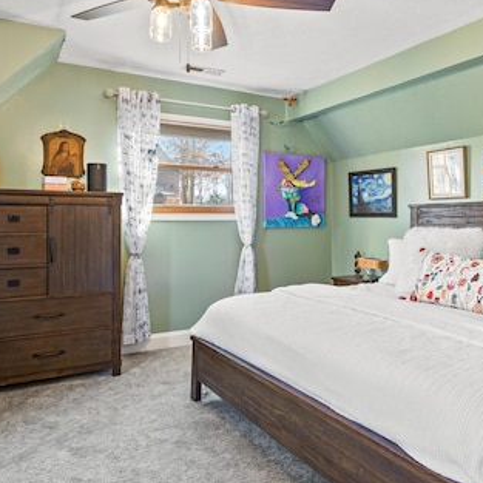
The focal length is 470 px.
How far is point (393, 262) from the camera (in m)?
3.520
